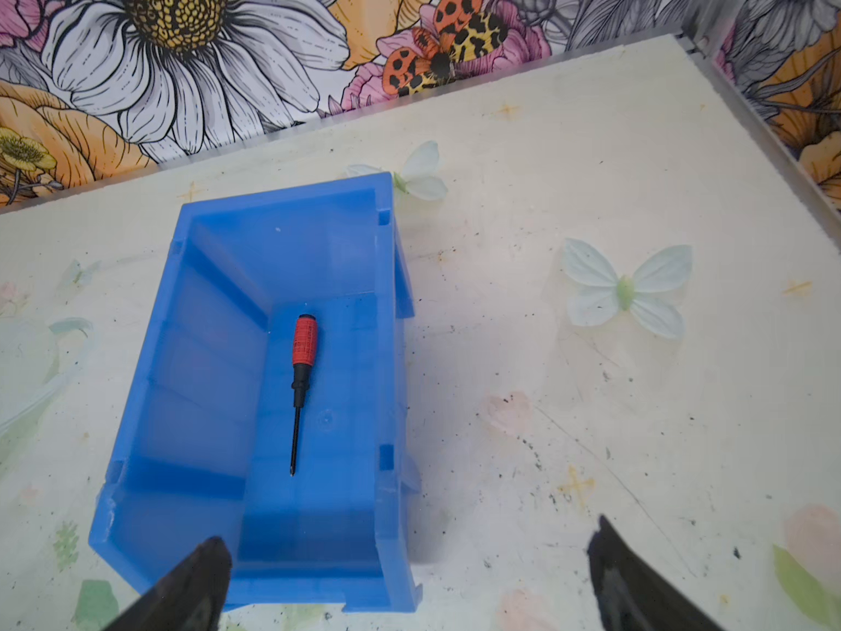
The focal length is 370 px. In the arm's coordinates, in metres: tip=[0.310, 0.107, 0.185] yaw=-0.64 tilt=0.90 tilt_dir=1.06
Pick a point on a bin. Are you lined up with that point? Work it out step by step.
Bin: pixel (190, 368)
Spot straight below the gripper: (449, 531)
Offset right in the picture: about -0.155 m
Offset up in the picture: about 0.091 m
Picture right, in the arm's axes = (cos(yaw), sin(yaw)) = (cos(-0.64), sin(-0.64)) = (0.802, -0.597)
Picture up, in the arm's axes = (-sin(yaw), cos(yaw)) = (0.597, 0.802)
Move = offset right * picture right + offset up * picture up = -0.155 * (0.802, -0.597) + 0.091 * (0.597, 0.802) = (-0.070, 0.166) m
Goal = tip + move = (0.310, 0.107) + (-0.070, 0.166) = (0.240, 0.273) m
Distance to move = sqrt((-0.070)^2 + 0.166^2) = 0.180 m
Lined up (within 0.02 m)? 0.180 >= 0.02, so no
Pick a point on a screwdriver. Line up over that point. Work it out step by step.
Screwdriver: pixel (303, 368)
Spot straight below the gripper: (449, 531)
Offset right in the picture: about -0.112 m
Offset up in the picture: about 0.114 m
Picture right, in the arm's axes = (cos(yaw), sin(yaw)) = (cos(-0.64), sin(-0.64)) = (0.802, -0.597)
Picture up, in the arm's axes = (-sin(yaw), cos(yaw)) = (0.597, 0.802)
Move = offset right * picture right + offset up * picture up = -0.112 * (0.802, -0.597) + 0.114 * (0.597, 0.802) = (-0.022, 0.158) m
Goal = tip + move = (0.310, 0.107) + (-0.022, 0.158) = (0.288, 0.265) m
Distance to move = sqrt((-0.022)^2 + 0.158^2) = 0.160 m
Lined up to begin with (within 0.02 m)? 0.160 >= 0.02, so no
